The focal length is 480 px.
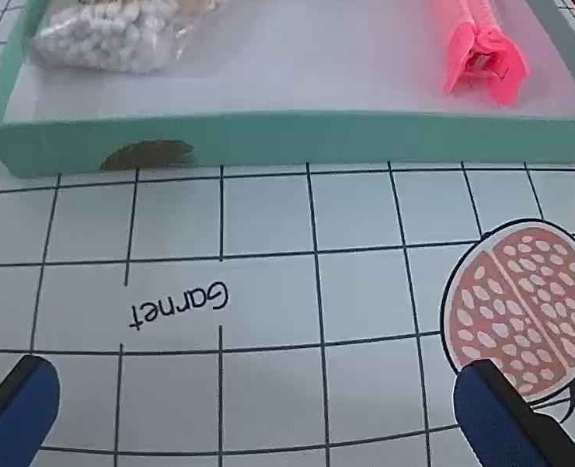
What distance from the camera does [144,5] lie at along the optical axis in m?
0.155

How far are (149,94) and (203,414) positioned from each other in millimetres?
120

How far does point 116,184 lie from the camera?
157 millimetres

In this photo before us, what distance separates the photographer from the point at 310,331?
0.139 meters

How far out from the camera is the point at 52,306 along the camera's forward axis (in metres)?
0.136

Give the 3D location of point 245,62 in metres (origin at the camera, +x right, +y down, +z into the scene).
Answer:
(-0.017, -0.070, 0.186)

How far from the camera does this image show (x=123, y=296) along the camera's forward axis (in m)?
0.140

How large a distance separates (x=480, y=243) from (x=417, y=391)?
0.056 metres

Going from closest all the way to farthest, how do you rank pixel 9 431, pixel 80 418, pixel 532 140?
pixel 9 431
pixel 80 418
pixel 532 140

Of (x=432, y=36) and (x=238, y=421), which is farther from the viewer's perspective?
(x=432, y=36)

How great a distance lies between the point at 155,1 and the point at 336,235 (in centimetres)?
10.7

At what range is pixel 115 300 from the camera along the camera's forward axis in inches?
5.47

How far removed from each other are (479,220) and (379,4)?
11.8cm

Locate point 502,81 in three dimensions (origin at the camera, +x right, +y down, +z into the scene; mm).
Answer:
(92, -62, 180)

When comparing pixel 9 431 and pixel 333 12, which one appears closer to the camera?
pixel 9 431

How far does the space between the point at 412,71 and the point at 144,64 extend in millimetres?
110

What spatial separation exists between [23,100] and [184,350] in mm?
116

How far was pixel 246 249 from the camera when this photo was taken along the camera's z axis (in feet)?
0.493

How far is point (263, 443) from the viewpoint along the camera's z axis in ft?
0.406

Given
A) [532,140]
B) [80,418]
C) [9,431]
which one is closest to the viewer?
[9,431]

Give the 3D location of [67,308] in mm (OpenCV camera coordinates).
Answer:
(-68, 24, 136)

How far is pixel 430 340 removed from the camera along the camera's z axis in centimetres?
14.0

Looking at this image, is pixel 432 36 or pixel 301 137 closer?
pixel 301 137
